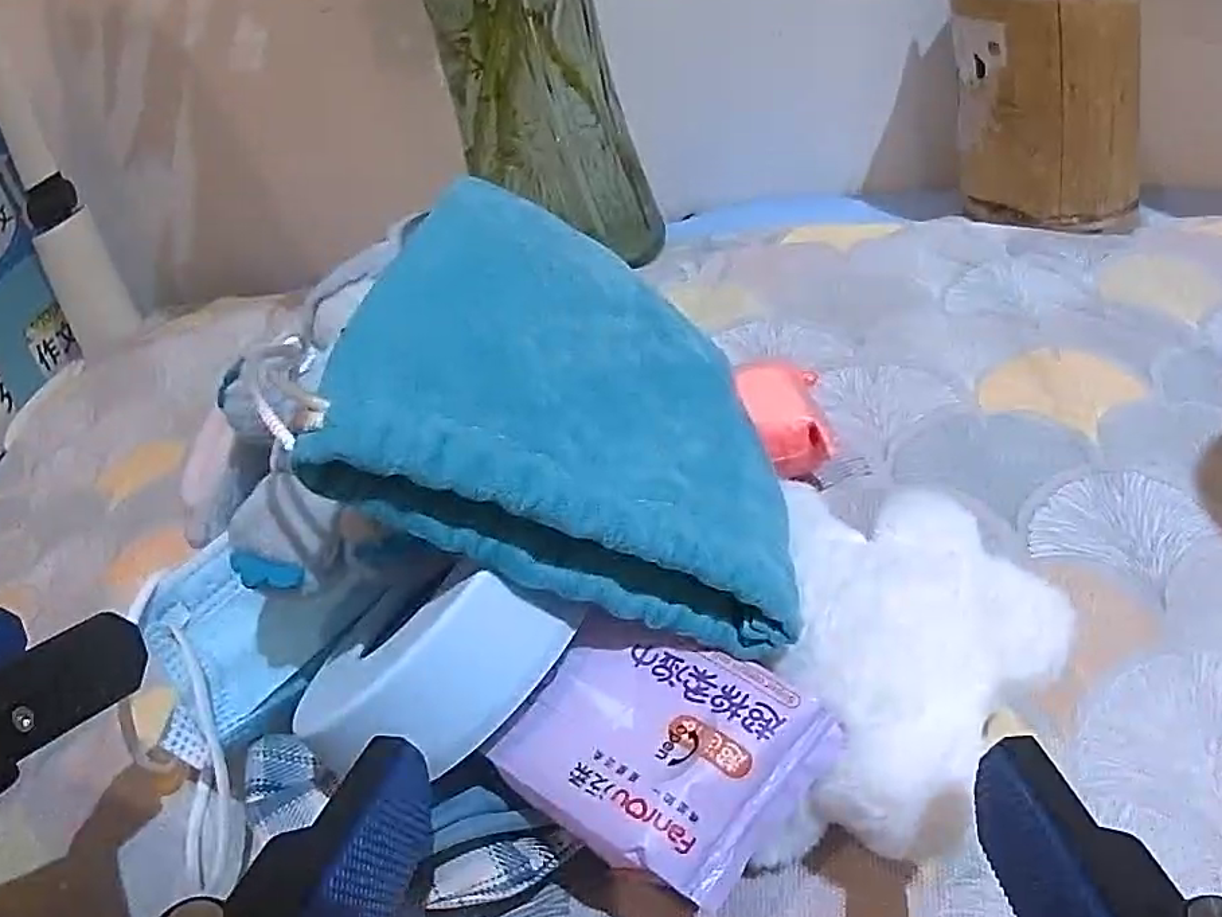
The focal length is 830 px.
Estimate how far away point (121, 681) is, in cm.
14.5
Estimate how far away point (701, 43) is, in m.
0.377
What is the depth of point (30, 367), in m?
0.430
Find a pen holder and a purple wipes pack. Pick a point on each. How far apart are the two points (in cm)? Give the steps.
Pen holder: at (1049, 67), depth ≈ 28.9 cm
Purple wipes pack: at (660, 748), depth ≈ 12.8 cm
Gap in the image plane ≈ 27.6 cm
Depth gap = 28.9 - 12.8 = 16.1 cm
Total distance = √(gap in the image plane² + depth gap²) = √(27.6² + 16.1²) = 32.0 cm
